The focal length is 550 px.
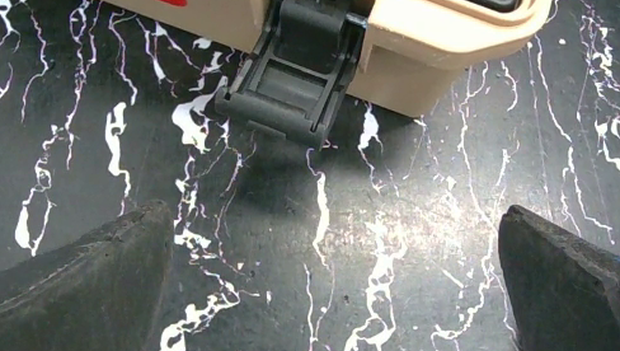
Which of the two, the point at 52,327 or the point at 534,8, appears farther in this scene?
the point at 534,8

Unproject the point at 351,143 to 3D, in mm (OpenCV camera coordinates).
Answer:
(30, -23, 390)

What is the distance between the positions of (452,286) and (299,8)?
220mm

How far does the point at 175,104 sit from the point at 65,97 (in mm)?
78

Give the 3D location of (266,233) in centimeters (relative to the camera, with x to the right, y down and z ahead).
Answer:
(-2.9, 3.9, 37.6)

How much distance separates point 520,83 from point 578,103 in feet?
0.153

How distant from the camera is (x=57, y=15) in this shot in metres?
0.409

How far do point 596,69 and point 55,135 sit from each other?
1.312 feet

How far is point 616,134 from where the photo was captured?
0.393 meters

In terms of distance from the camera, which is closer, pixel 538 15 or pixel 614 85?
pixel 538 15

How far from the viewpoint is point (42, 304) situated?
0.289 feet

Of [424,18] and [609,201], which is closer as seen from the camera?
[424,18]

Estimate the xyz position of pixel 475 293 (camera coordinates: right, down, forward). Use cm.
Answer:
(11.2, 7.9, 36.8)

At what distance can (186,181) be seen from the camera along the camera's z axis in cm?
38.3

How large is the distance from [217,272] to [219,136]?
0.093 meters

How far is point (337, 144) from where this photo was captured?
390mm

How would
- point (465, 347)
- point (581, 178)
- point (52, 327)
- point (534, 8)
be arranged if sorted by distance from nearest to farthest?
1. point (52, 327)
2. point (534, 8)
3. point (465, 347)
4. point (581, 178)

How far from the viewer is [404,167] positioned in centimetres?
38.6

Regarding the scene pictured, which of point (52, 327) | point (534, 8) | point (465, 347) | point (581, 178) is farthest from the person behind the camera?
point (581, 178)

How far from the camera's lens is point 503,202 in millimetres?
381

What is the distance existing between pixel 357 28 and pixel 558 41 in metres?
0.239

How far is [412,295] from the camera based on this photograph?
0.368 m

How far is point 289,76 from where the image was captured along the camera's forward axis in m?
0.262
